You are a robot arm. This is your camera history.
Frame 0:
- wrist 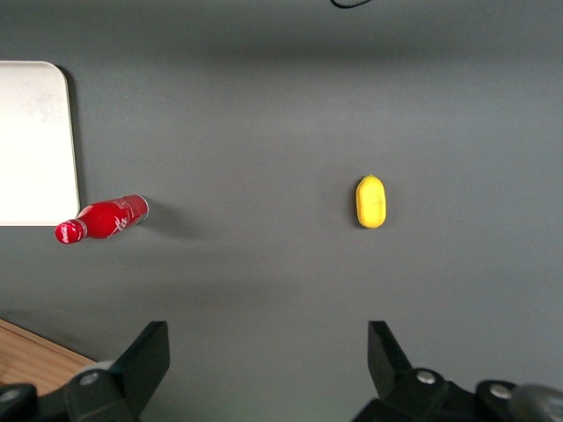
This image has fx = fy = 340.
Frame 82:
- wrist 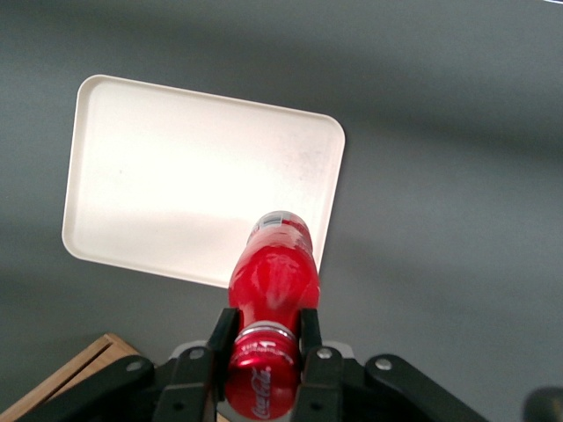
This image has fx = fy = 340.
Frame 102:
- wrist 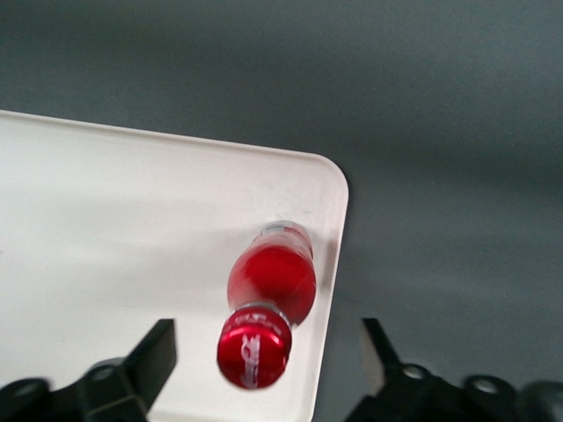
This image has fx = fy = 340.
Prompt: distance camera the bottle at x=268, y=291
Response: roughly 16.4 cm

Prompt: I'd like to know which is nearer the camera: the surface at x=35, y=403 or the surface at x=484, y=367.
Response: the surface at x=35, y=403

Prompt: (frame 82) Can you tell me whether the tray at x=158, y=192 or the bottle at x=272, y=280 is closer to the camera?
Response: the bottle

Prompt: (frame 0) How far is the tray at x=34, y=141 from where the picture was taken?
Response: roughly 56.2 cm

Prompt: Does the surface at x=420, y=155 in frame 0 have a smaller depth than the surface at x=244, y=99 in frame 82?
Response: no

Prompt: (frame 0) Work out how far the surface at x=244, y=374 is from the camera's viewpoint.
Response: roughly 63.8 cm

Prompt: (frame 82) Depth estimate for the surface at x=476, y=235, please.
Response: roughly 48.4 cm

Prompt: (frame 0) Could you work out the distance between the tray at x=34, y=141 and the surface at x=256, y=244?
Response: roughly 41.1 cm

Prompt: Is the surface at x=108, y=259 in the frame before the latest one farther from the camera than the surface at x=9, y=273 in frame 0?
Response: no

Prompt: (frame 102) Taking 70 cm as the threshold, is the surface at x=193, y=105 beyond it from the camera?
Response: no

